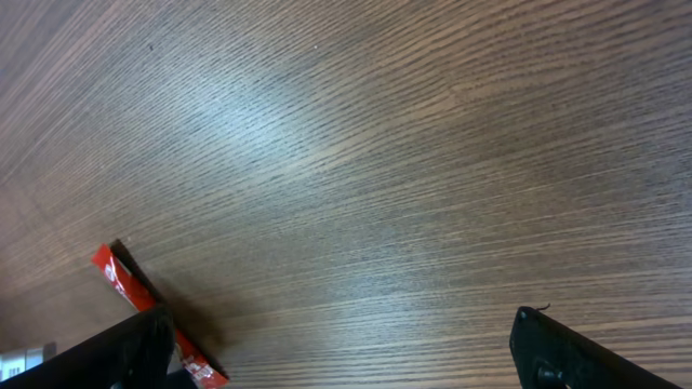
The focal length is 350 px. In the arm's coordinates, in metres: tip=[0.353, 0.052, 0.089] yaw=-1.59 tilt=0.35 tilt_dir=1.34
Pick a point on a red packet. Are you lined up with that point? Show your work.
Red packet: pixel (135, 296)
Where the gripper would land: (408, 199)
Gap right in the image ≈ -0.219 m
Gap up in the image ≈ -0.117 m
Image right, in the arm's axes = (cos(yaw), sin(yaw)) = (cos(-1.59), sin(-1.59)) = (-0.019, -1.000)
Image up, in the arm's axes = (-sin(yaw), cos(yaw)) = (1.000, -0.019)
Move = gap right · image right + gap up · image up = -0.219 · (-0.019, -1.000) + (-0.117) · (1.000, -0.019) = (-0.113, 0.221) m
New position = tip + move = (0.353, 0.052) + (-0.113, 0.221) = (0.240, 0.273) m
Length of the move = √((-0.113)² + 0.221²) = 0.248 m
Lined up (within 0.02 m)? 0.248 ≥ 0.02, so no
